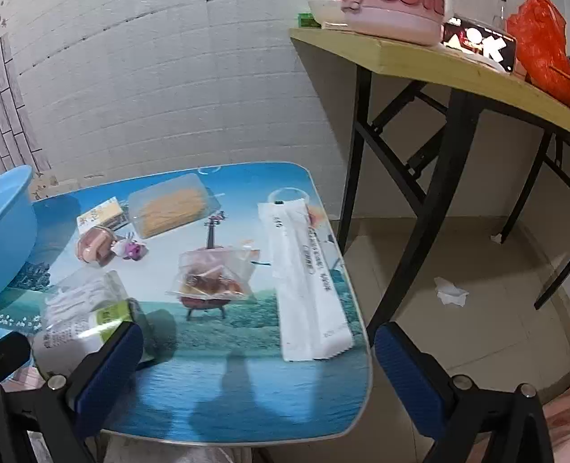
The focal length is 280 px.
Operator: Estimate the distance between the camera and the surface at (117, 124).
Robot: 0.679 m.
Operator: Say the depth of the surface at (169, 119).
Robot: 0.695 m.
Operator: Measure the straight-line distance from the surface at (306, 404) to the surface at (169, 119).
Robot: 0.780 m.
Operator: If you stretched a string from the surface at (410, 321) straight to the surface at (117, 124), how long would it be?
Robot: 1.114 m.
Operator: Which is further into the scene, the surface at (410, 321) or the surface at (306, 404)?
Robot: The surface at (410, 321).
